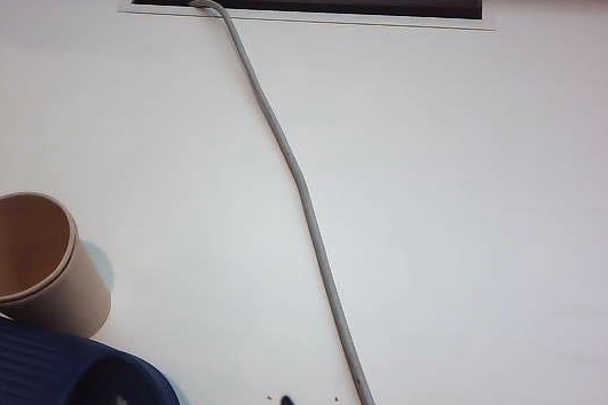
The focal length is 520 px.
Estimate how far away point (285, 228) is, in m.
0.405
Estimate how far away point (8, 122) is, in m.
0.509
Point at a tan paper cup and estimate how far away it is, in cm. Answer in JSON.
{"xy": [28, 260], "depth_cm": 35.8}
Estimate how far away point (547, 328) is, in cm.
34.0
